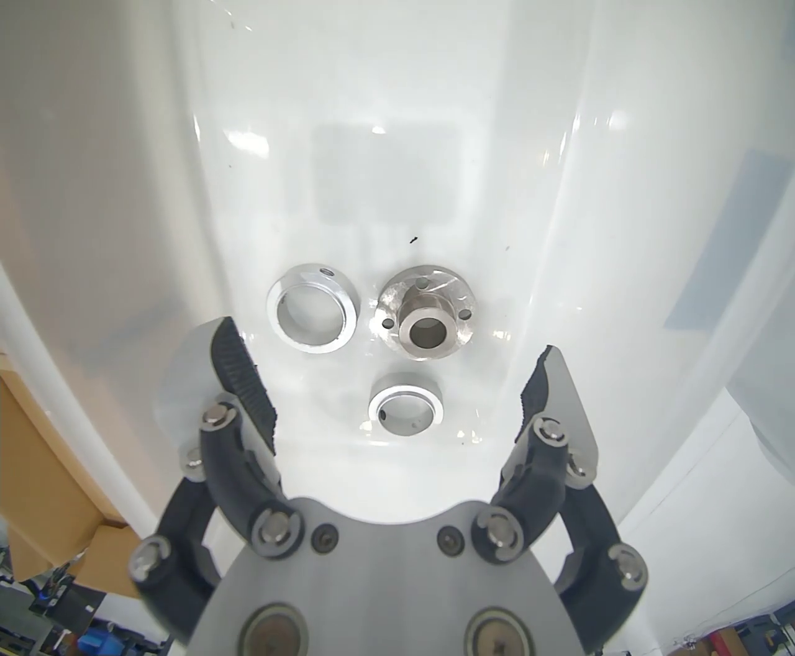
The flanged hub is roughly 5.5 cm across.
The 3D distance between the smaller collar located at (405,386) and the flanged hub located at (397,298) comes to 5.8 cm.
From the lens, the white tabletop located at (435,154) is about 13.3 cm away.
